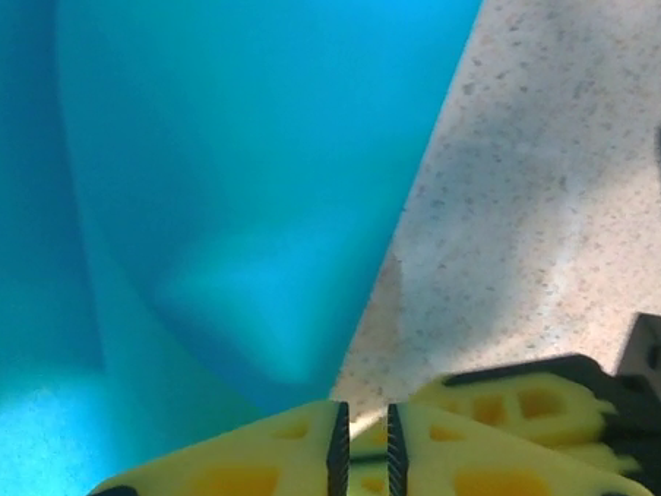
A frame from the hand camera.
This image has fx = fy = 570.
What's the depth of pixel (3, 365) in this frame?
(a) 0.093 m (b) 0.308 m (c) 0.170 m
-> a
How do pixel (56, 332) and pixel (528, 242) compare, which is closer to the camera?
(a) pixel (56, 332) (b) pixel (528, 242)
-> a
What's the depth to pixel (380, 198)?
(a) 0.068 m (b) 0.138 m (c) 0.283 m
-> b
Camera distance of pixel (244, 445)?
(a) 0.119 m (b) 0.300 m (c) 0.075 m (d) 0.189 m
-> c
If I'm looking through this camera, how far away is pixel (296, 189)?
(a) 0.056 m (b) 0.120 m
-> b
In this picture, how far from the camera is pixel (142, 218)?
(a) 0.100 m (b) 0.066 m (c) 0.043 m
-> a
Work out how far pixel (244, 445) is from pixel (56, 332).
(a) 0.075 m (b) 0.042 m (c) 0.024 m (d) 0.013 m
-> b
